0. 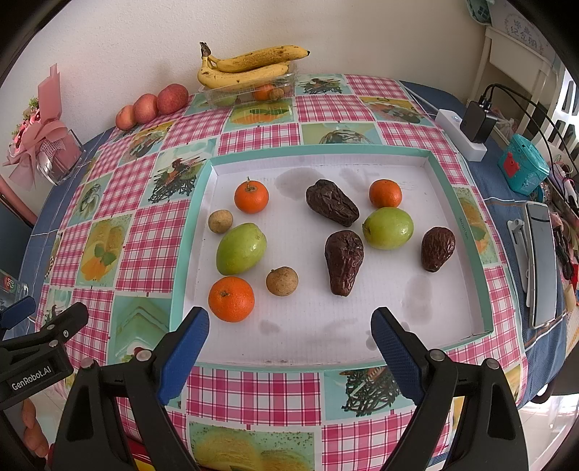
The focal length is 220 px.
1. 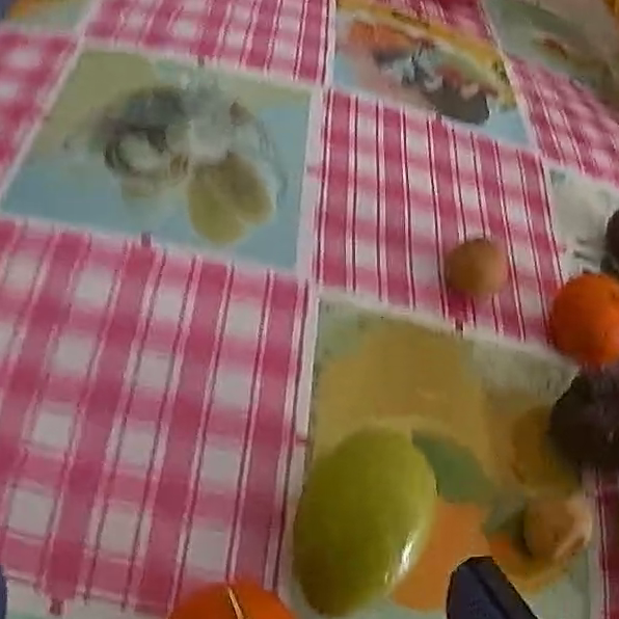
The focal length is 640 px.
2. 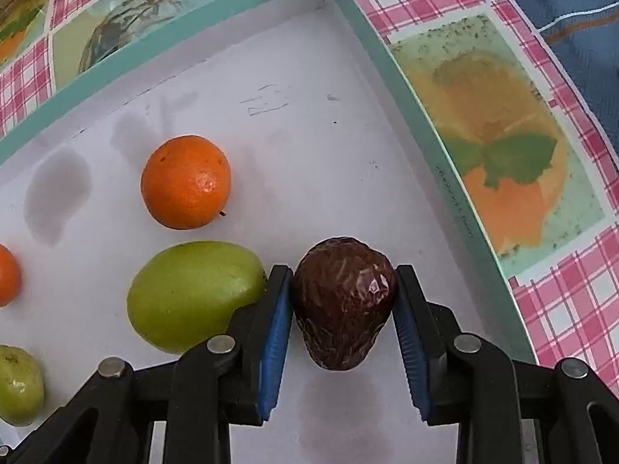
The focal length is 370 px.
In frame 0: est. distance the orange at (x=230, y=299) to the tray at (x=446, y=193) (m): 0.26
